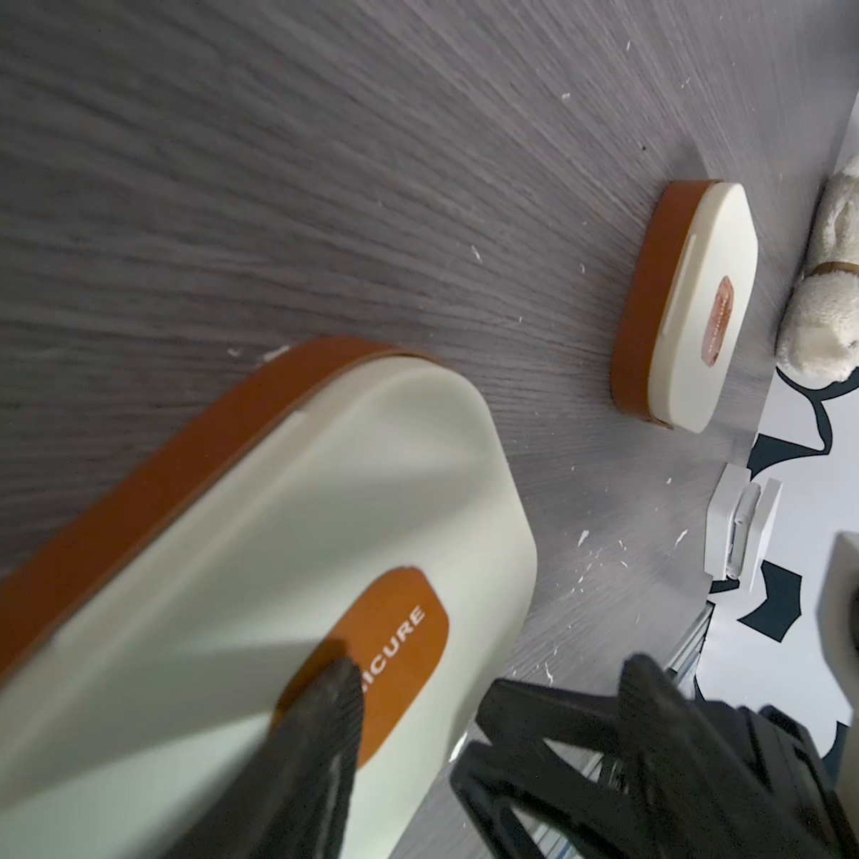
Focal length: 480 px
sideways and up-down TCP shift to the orange label near (x=389, y=633): 1.7 cm left; 1.0 cm up.
lens-to-orange label near (x=389, y=633) distance: 9.4 cm.
